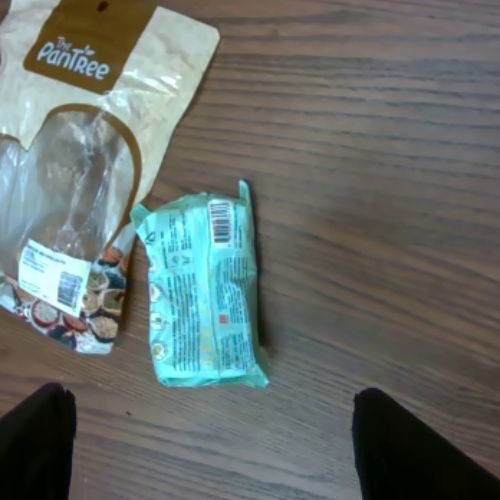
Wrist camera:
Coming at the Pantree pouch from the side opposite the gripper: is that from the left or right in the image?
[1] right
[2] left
2
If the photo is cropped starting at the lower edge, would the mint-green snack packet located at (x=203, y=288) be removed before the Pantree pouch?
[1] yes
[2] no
1
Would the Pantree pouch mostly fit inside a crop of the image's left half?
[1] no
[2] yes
2
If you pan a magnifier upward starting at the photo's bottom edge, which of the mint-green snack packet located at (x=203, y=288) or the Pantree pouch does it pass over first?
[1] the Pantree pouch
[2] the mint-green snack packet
2
